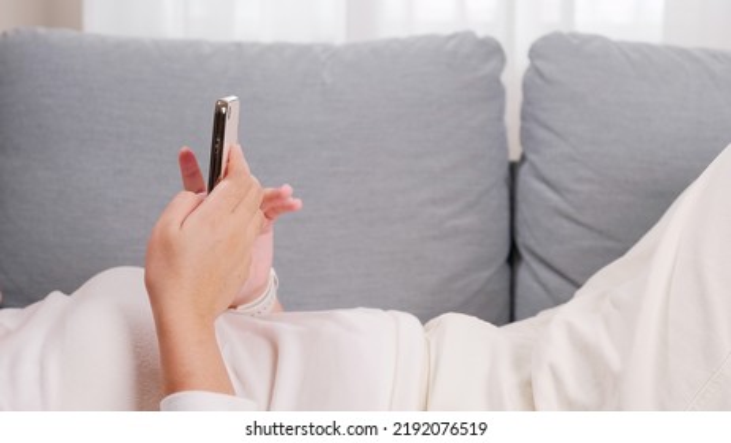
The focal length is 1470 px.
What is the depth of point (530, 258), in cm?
186.8
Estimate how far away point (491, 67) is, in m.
1.911
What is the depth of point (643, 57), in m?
1.855
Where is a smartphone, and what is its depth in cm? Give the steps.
Pixel: (223, 136)
Endpoints: (209, 192), (230, 95)
Span in the image = sqrt((230 - 209)^2 + (192 - 95)^2) = 99 px
Real span ≈ 9.3 cm
Distance from the camera = focal length * real span / span in the image = 1470 * 9.3 / 99 = 138.1 cm
